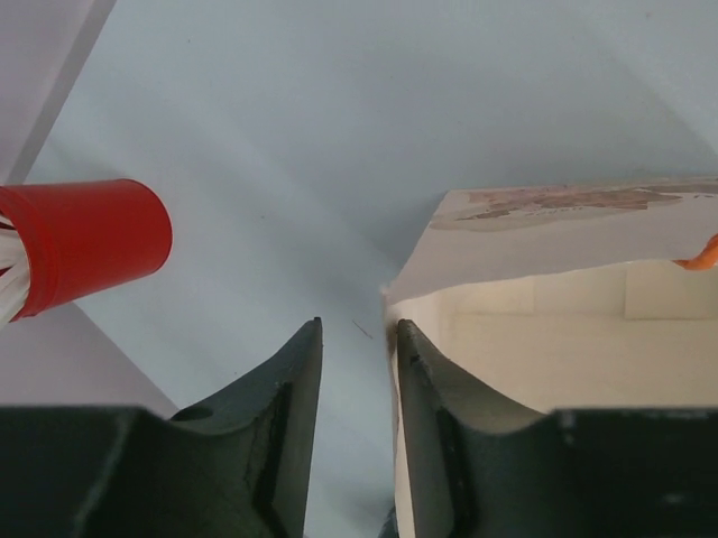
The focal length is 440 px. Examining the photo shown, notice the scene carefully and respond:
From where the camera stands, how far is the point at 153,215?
1.418 feet

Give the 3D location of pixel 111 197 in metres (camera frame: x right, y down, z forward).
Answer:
(-0.231, -0.069, 0.400)

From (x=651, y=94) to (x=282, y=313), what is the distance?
364 mm

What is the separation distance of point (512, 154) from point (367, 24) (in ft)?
0.52

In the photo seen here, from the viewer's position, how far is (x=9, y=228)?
1.198 ft

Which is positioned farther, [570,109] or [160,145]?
[160,145]

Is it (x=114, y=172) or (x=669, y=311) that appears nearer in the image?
(x=669, y=311)

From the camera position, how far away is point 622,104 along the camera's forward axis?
324 mm

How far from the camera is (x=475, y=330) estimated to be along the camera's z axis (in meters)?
0.38

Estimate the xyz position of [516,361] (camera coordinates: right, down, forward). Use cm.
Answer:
(13.4, 7.8, 38.1)

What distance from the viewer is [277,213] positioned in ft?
1.38

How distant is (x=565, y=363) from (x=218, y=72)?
40.3 cm

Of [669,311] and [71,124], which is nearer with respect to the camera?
[669,311]

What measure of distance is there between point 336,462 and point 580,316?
294 millimetres

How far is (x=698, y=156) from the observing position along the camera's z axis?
320 millimetres

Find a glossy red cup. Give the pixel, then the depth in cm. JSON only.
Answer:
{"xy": [84, 241], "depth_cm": 35.5}

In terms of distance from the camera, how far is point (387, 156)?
14.90 inches

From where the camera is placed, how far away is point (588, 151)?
0.34m
